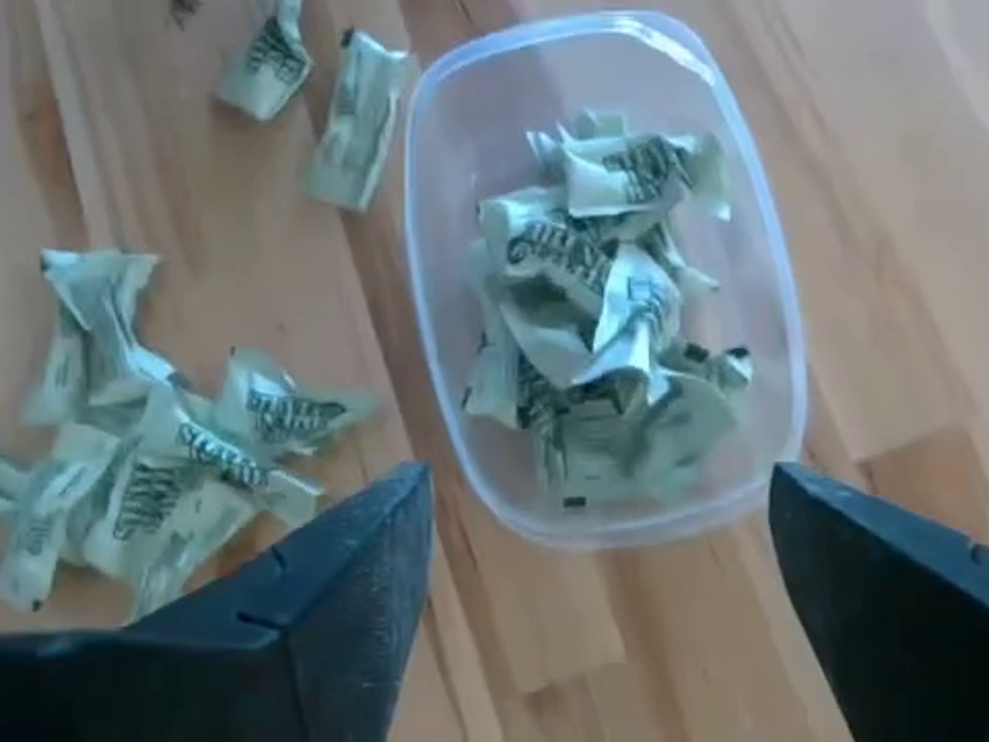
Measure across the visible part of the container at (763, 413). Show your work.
Physical size ≈ 12.6 cm
Opposite edges: (418, 319), (784, 244)
Size in the image = √((784 - 418)² + (319 - 244)²) = 374 px
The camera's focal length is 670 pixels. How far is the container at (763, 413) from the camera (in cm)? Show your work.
Depth = focal length · physical size / size in the image = 670 · 12.6 / 374 = 22.6 cm
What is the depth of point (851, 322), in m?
0.219
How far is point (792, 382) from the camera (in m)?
0.216
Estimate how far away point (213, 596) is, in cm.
6.4
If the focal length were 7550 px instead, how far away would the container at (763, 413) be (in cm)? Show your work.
Depth = focal length · physical size / size in the image = 7550 · 12.6 / 374 = 254.4 cm
